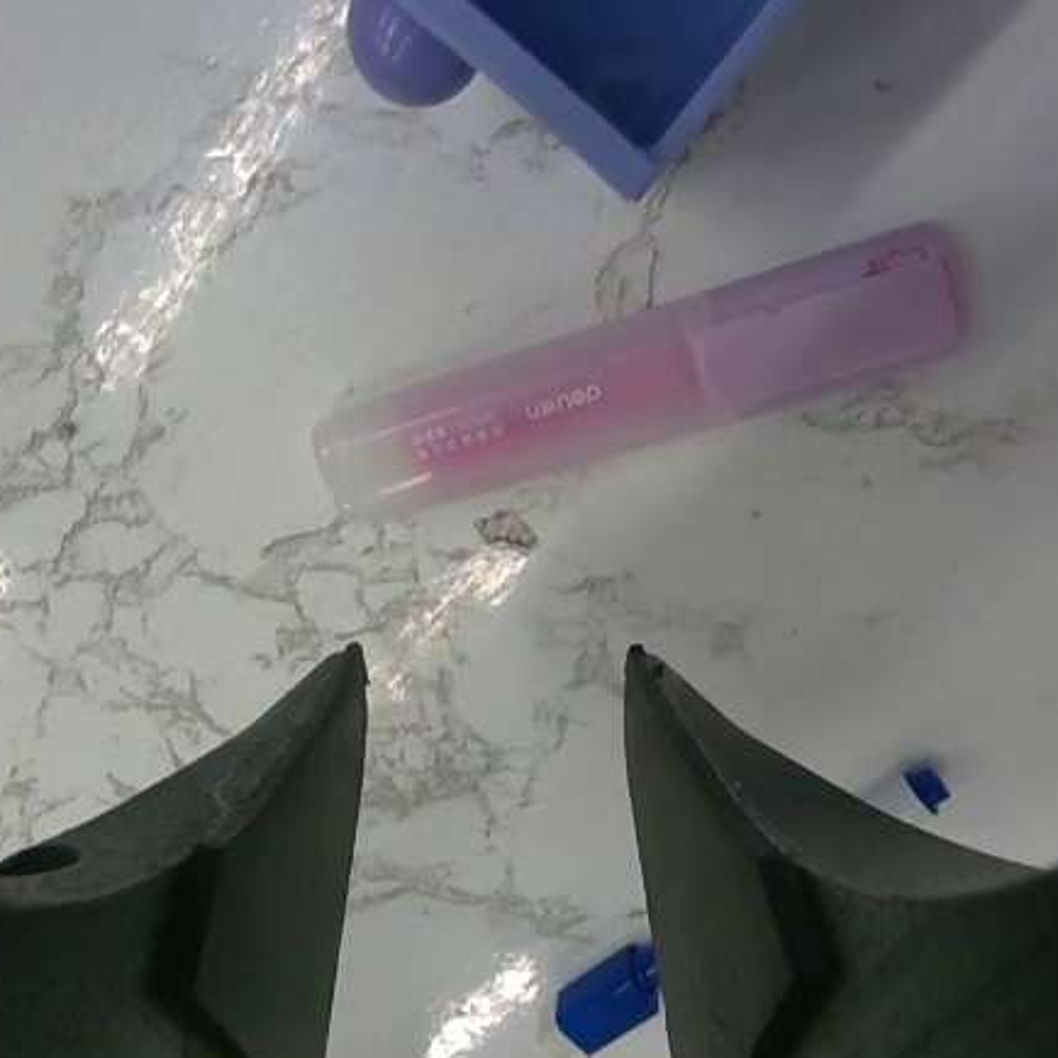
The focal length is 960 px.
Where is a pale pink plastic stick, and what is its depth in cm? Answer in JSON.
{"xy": [869, 310], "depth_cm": 15.4}
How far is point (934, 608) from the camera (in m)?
0.188
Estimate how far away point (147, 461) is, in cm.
20.1
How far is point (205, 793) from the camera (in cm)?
9.2
